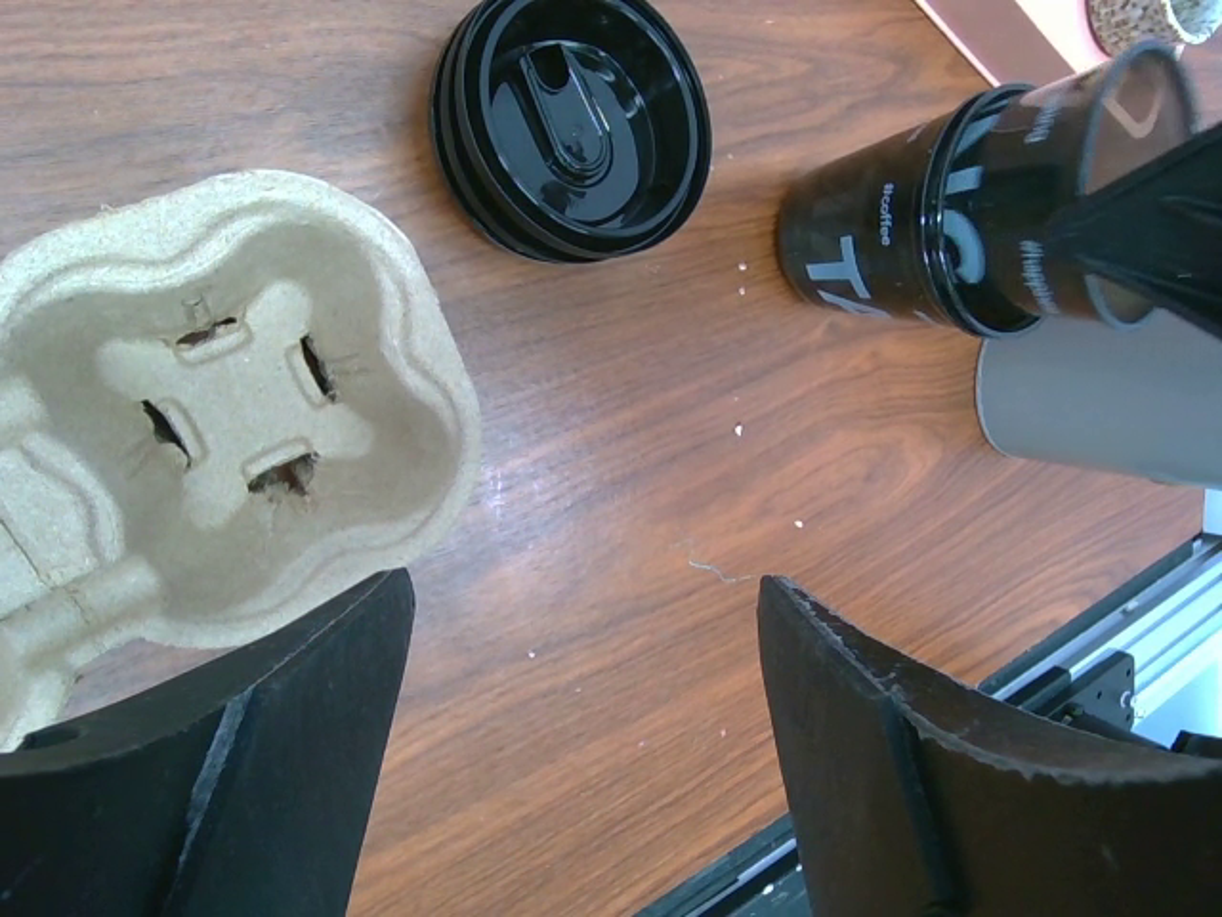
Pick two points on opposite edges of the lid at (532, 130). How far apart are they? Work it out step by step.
True size ≈ 9.4 cm
Endpoints: (434, 130), (709, 130)
Size in pixels = 709 - 434 = 275 px
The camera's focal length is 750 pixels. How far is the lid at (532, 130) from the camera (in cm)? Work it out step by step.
Depth = focal length × true size / size in pixels = 750 × 9.4 / 275 = 25.6 cm
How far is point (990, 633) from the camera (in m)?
0.483
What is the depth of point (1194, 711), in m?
0.661
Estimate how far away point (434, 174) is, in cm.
26.0
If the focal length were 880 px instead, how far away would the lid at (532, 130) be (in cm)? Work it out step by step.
Depth = focal length × true size / size in pixels = 880 × 9.4 / 275 = 30.1 cm
